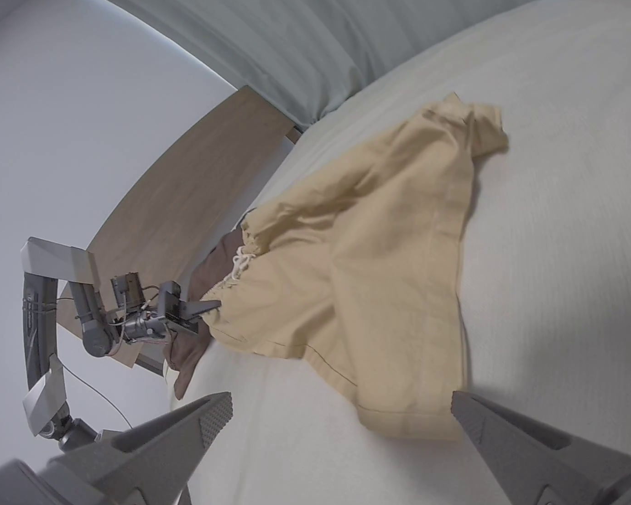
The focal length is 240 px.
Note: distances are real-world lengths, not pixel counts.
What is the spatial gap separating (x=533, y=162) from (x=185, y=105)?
59.26 inches

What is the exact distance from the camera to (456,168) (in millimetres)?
144

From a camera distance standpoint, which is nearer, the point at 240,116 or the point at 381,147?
the point at 381,147

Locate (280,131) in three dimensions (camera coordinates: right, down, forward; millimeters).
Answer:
(-211, -709, 1322)

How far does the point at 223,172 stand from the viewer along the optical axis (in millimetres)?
1111

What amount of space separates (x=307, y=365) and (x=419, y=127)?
218 millimetres

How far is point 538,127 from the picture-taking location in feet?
0.46

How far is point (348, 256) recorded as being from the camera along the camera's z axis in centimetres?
16.5

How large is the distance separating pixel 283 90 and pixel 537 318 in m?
1.51

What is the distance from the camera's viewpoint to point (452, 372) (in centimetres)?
9.7

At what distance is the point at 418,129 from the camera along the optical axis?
0.515ft

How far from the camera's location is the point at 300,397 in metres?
0.18

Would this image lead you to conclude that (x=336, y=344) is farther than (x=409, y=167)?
Yes

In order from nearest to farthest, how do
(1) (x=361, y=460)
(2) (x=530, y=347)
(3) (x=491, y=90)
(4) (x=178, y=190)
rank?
(2) (x=530, y=347) < (1) (x=361, y=460) < (3) (x=491, y=90) < (4) (x=178, y=190)

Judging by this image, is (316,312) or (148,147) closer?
(316,312)

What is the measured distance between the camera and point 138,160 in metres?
0.95

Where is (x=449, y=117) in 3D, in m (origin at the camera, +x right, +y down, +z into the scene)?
(0.094, -0.101, 0.145)

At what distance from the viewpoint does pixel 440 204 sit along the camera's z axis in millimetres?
152

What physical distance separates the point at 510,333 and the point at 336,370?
0.413 feet

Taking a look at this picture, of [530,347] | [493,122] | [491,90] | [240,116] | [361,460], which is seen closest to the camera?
[530,347]

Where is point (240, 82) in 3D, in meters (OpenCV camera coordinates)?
(-0.458, -1.008, 1.233)

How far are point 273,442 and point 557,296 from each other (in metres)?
0.23

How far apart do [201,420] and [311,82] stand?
4.692 ft
